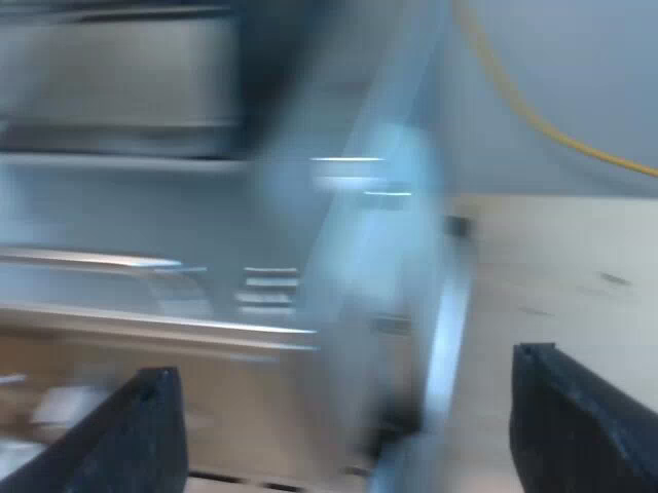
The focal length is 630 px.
By how much does the camera's distance to the spot at 478,111 exceed its distance to the spot at 470,368? Answer in meters. Number only.

0.105

How much farther off is the spot at 634,234 than the spot at 458,391? Answer in meters. Number only.

0.074

What depth does the camera see the spot at 625,319 at? Answer in meters. Number only.

0.506

